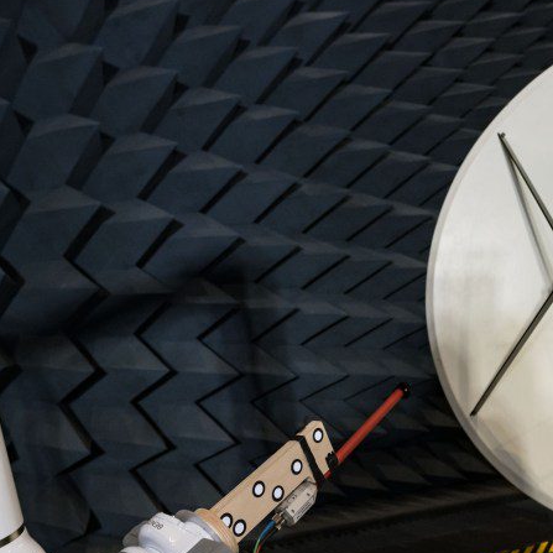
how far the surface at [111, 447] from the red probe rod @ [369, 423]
about 3.8 feet
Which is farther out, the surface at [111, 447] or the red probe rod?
the surface at [111, 447]
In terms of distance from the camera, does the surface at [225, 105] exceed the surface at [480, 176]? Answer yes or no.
yes
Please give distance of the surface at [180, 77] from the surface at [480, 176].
about 3.7 feet
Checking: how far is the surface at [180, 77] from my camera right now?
about 7.8 feet
